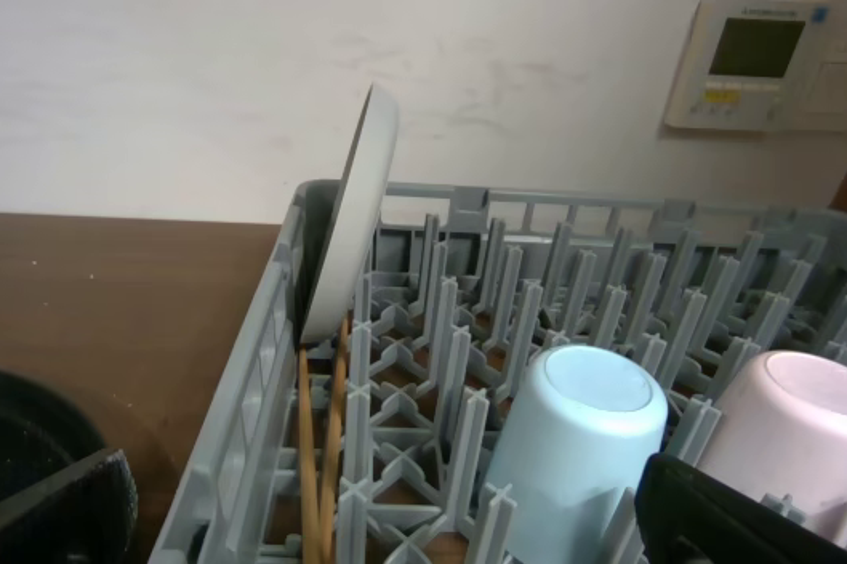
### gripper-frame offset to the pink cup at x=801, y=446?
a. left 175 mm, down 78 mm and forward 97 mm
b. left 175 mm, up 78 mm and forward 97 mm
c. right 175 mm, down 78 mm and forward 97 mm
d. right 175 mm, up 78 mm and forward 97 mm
c. right 175 mm, down 78 mm and forward 97 mm

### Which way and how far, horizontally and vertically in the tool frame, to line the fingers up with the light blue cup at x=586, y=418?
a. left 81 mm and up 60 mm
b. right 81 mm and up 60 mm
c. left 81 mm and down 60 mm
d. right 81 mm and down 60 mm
d. right 81 mm and down 60 mm

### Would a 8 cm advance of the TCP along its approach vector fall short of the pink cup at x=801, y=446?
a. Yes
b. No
a. Yes

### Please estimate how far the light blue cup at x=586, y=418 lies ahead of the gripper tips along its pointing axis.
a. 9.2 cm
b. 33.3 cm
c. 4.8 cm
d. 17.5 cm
a. 9.2 cm

